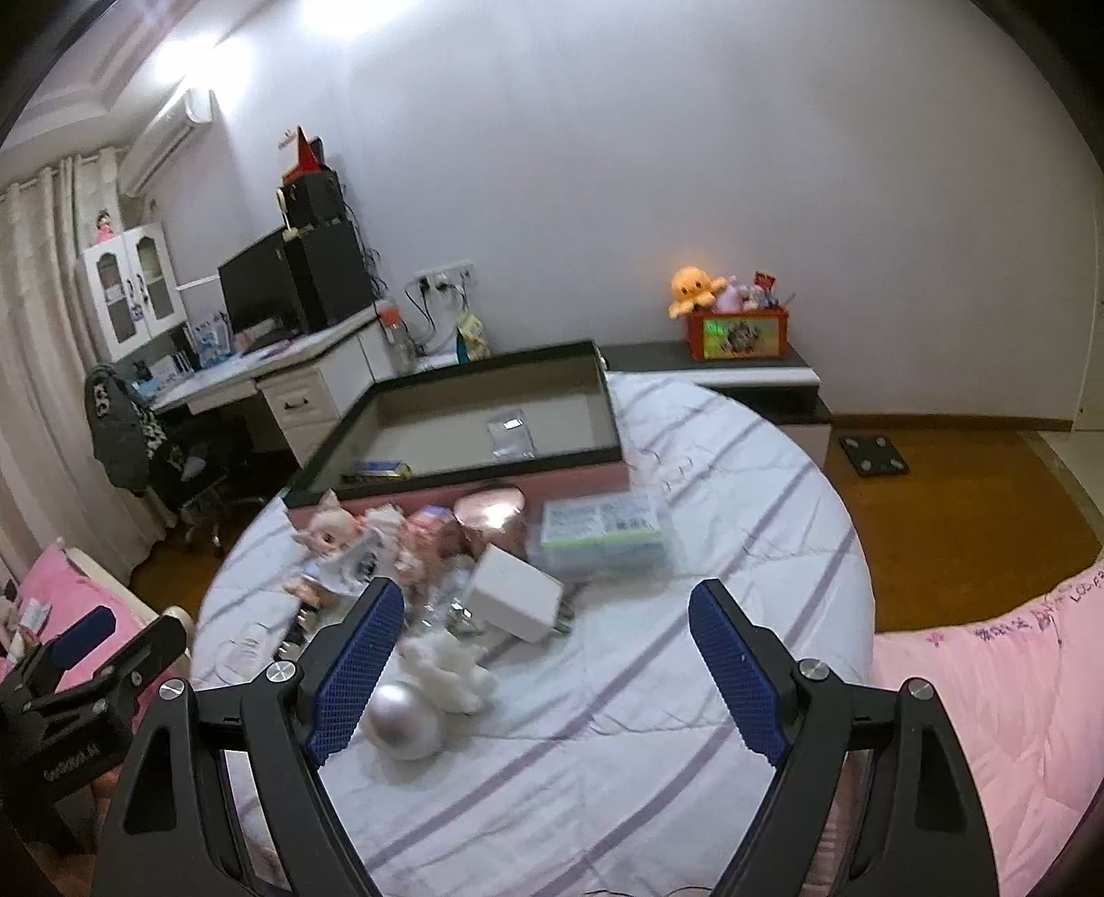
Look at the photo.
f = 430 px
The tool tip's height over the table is ten centimetres.
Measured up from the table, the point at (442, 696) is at three centimetres.
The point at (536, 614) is two centimetres above the table.
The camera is twenty centimetres above the table.
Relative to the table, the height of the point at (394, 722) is three centimetres.
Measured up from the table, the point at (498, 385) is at two centimetres.
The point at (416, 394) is three centimetres above the table.
